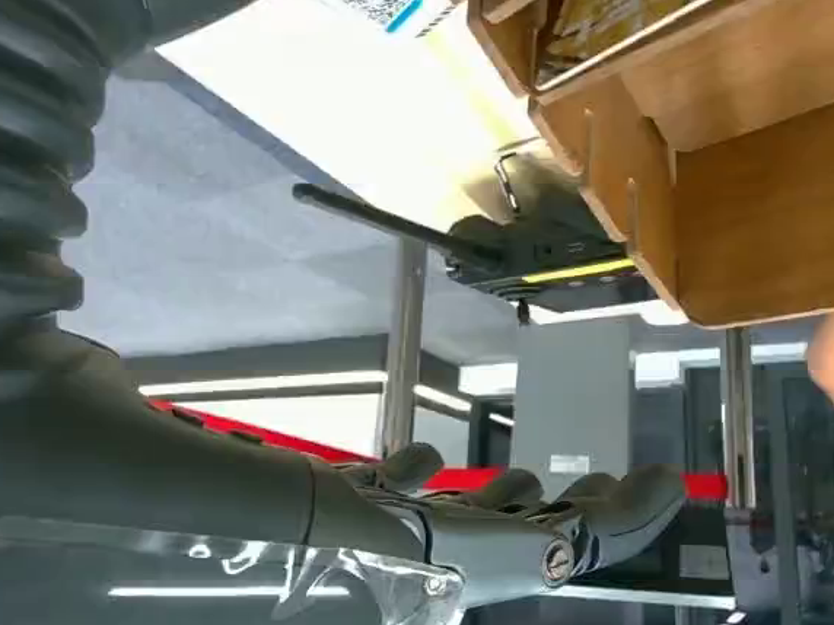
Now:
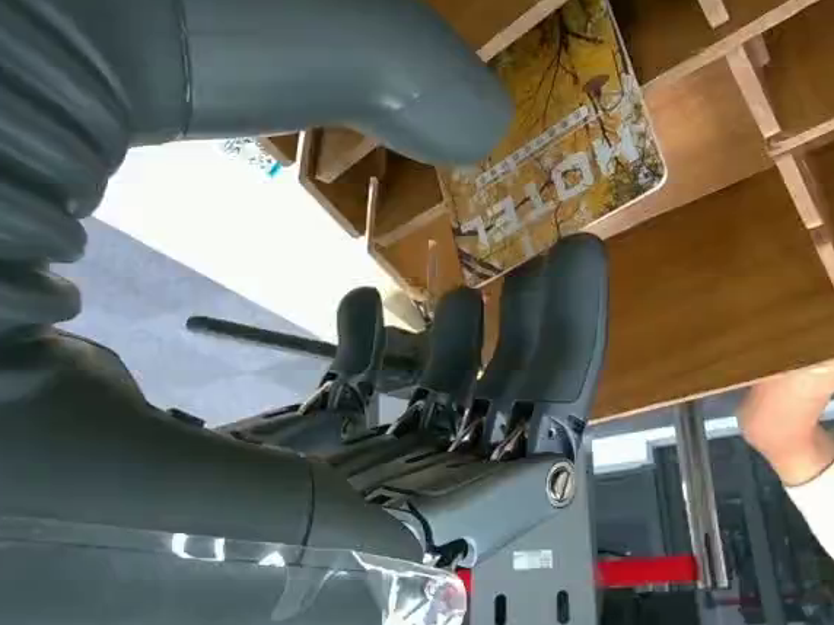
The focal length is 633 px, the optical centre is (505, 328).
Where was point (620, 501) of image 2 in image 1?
[652, 417]
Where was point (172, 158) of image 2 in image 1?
[278, 9]
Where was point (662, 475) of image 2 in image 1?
[691, 396]
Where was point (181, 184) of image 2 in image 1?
[282, 41]
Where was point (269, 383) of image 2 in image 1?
[312, 274]
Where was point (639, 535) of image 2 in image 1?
[665, 451]
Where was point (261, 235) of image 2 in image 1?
[356, 106]
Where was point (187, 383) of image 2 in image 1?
[233, 268]
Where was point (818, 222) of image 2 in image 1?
out of view
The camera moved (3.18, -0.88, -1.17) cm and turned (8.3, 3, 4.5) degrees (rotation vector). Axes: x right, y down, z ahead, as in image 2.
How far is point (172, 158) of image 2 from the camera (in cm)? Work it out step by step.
In image 1: (278, 9)
Lens distortion: small
Corrected for the turn = (278, 9) rotated by (-8.3, -3, -4.5) degrees = (234, 130)
Disparity in x = 234 − 172 = 62 px
Pixels from centre = 234 − 505 = -271 px
Depth = (focal length × move right − pixels from centre × move ahead) ÷ disparity = (633 × 3.18 − (-271) × (-1.17)) ÷ 62 = (2012.94 − 317.07) ÷ 62 = 1695.87 ÷ 62 = 27.4 cm
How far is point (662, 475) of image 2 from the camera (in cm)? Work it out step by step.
In image 1: (691, 396)
Lens distortion: small
Corrected for the turn = (691, 396) rotated by (-8.3, -3, -4.5) degrees = (668, 475)
Disparity in x = 668 − 662 = 6 px, too small to triangulate
Depth by eye ≈ 345.2 cm
